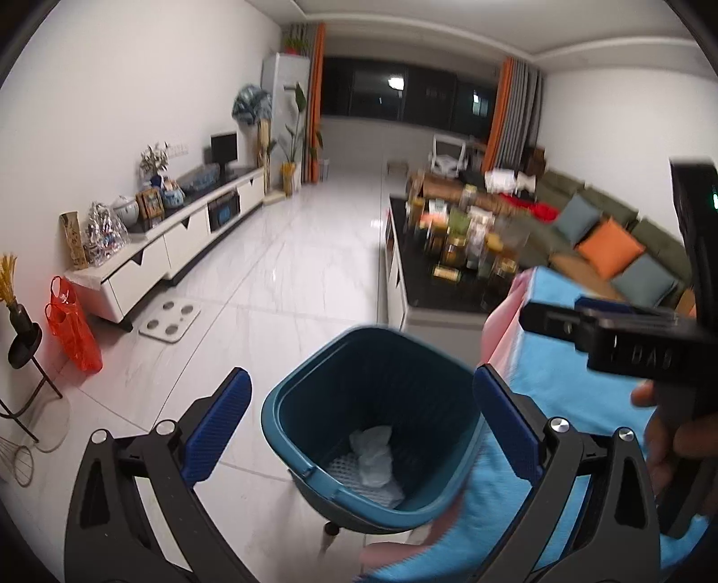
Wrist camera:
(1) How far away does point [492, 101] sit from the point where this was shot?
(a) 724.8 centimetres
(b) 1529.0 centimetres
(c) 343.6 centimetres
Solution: c
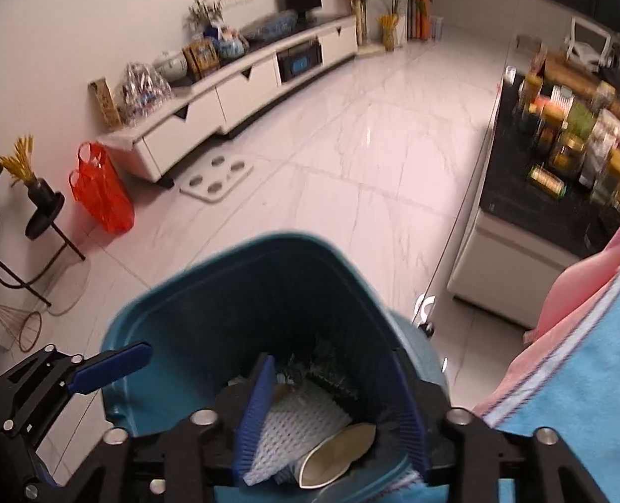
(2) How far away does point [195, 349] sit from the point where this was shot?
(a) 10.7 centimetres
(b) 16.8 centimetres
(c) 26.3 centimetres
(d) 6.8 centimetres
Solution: c
